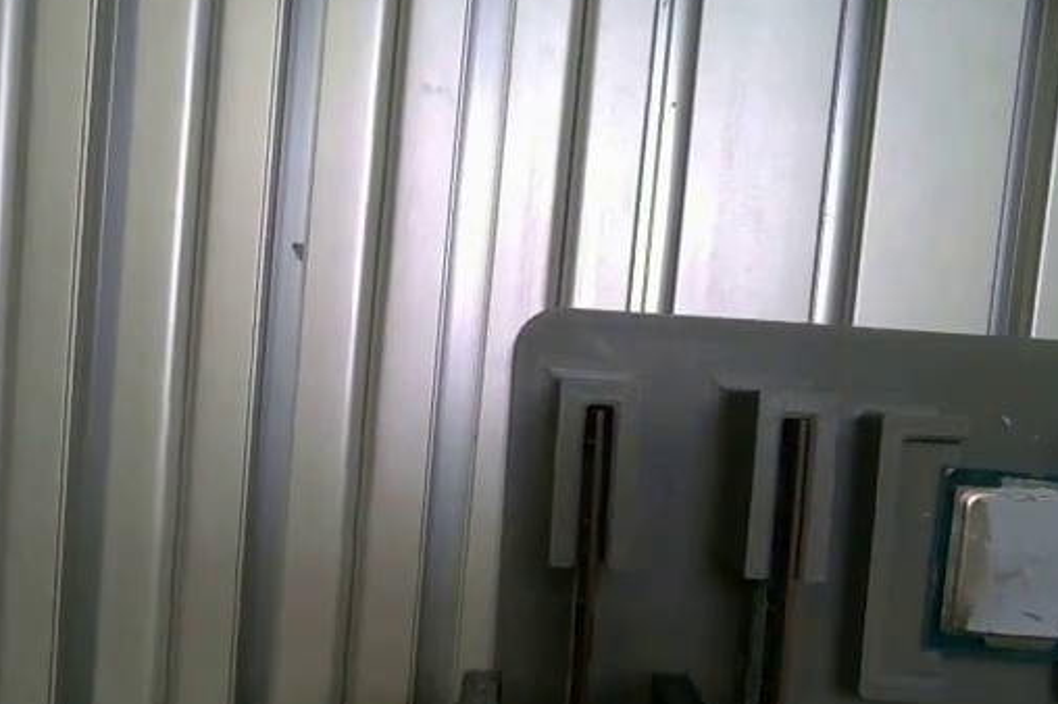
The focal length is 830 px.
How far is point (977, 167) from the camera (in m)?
0.17
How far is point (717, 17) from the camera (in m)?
0.17
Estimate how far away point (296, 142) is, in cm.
17.5
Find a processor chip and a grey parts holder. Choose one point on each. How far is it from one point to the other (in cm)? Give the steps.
Processor chip: pixel (1021, 571), depth ≈ 16.0 cm
Grey parts holder: pixel (784, 450), depth ≈ 16.2 cm
Gap across the image ≈ 5.2 cm
Depth gap = 16.2 - 16.0 = 0.2 cm
Total distance = √(gap across the image² + depth gap²) = √(5.2² + 0.2²) = 5.2 cm
